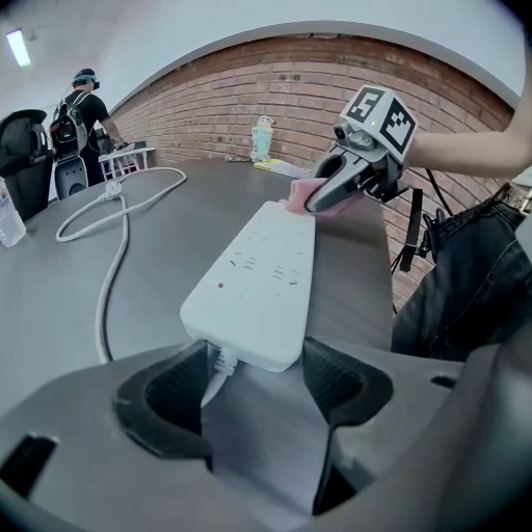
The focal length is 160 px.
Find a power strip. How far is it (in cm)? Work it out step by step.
Pixel: (260, 264)
Endpoints: (218, 260), (308, 304)
Apparent size = sqrt((308 - 218)^2 + (304 - 260)^2) = 100 px
True size ≈ 8.3 cm
Distance = focal length * true size / apparent size = 160 * 8.3 / 100 = 13.3 cm
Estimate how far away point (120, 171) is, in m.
1.176
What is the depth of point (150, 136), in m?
1.241
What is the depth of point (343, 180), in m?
0.171
